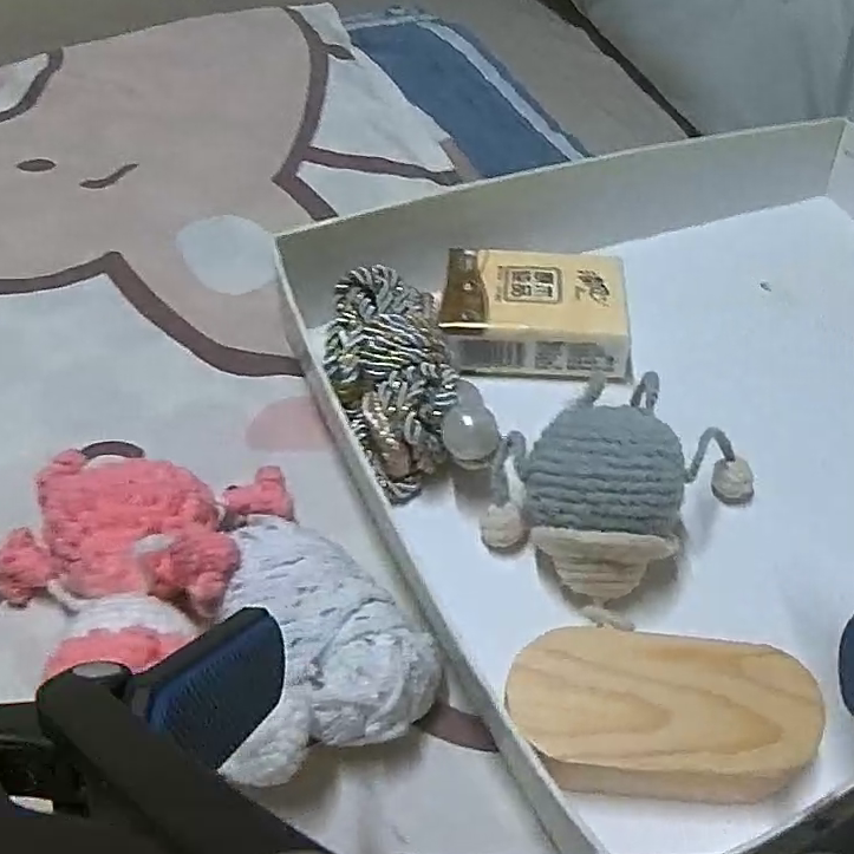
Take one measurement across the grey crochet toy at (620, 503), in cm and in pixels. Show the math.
Actual span ≈ 5.6 cm
Opposite edges: (544, 427), (672, 556)
Apparent span = √((672 − 544)² + (556 − 427)²) = 182 px
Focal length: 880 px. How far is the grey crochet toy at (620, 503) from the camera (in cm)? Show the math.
Depth = focal length × actual span ÷ apparent span = 880 × 5.6 ÷ 182 = 27.1 cm
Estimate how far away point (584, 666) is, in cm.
24.0
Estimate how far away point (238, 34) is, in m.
0.510
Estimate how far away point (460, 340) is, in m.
0.334
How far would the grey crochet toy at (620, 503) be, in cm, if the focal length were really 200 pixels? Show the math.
Depth = focal length × actual span ÷ apparent span = 200 × 5.6 ÷ 182 = 6.2 cm
